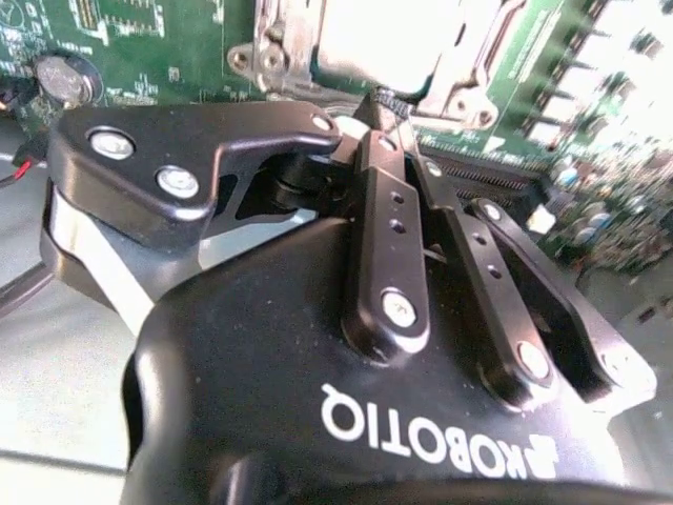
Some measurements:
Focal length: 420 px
Please report the distance between the lens and the point at (375, 271). Round it. Reply in plain English.
The camera depth at the point at (375, 271) is 7 centimeters.
Kindly provide the distance between the point at (257, 57) and the point at (358, 96). Round it. Reply in plain English.
The vector from the point at (257, 57) to the point at (358, 96) has a length of 4 centimeters.
camera to the point at (561, 325) distance pls
Round it. Reply in plain English.
The camera is separated from the point at (561, 325) by 9 centimeters.
What's the z-distance of the point at (293, 137) from the camera? Round it. Reply in plain English.
From the lens, the point at (293, 137) is about 10 centimeters away.
Less than 4.9 centimeters from the camera: is that where the point at (477, 311) is? Write 1 for yes and 0 for no.
0
Which is nearer to us in this shot, the point at (257, 57) or the point at (230, 152)? Reply in plain English.
The nearer to the camera, of the point at (257, 57) and the point at (230, 152), is the point at (230, 152).
Compute the norm of the vector from the point at (375, 271) to the point at (477, 311). Round it. Reply in plain English.
From the point at (375, 271) to the point at (477, 311) it is 2 centimeters.
